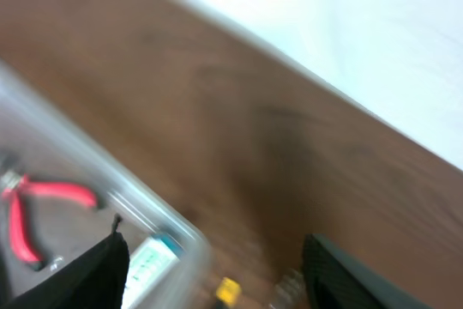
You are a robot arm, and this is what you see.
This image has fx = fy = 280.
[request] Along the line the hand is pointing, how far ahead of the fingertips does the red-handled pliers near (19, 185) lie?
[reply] About 168 millimeters.
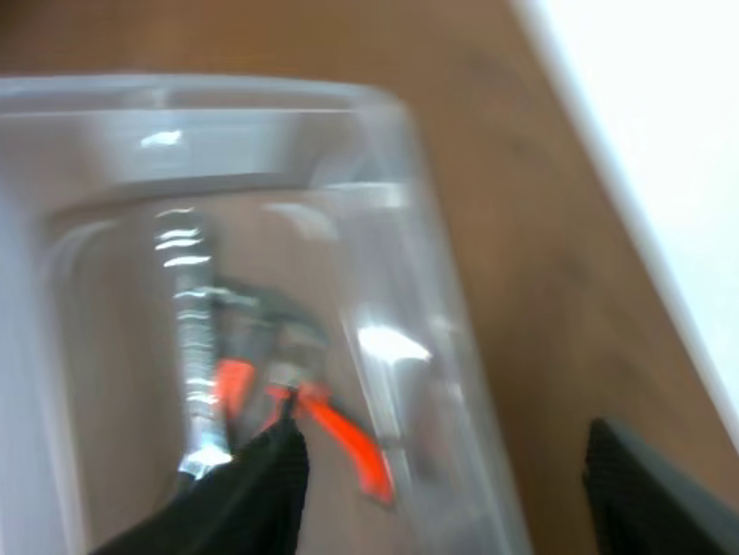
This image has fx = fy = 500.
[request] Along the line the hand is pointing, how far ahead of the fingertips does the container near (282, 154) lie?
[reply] About 212 millimeters.
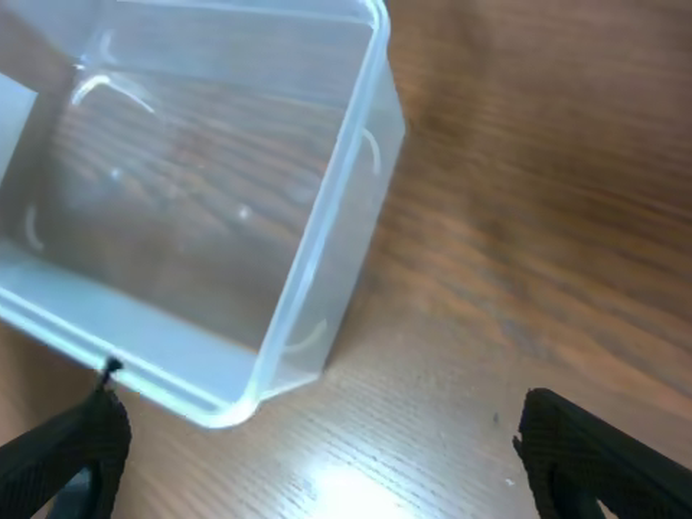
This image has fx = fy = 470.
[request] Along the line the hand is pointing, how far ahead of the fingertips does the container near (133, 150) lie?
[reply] About 276 millimeters.
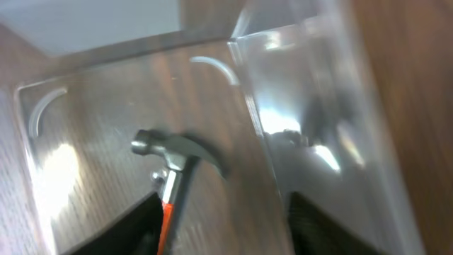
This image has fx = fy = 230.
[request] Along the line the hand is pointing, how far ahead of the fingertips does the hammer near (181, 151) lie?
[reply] About 73 millimeters.
